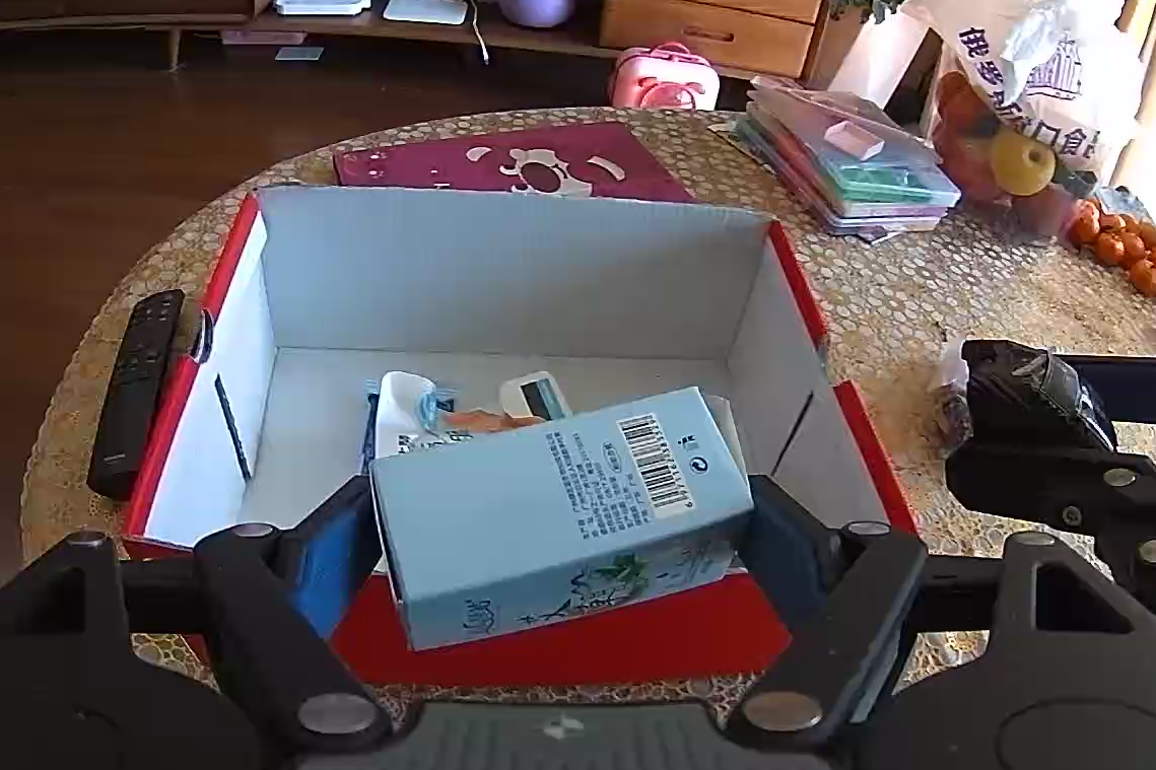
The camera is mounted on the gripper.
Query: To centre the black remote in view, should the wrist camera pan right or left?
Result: Left.
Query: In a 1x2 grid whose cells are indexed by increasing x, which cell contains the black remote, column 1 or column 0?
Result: Column 0.
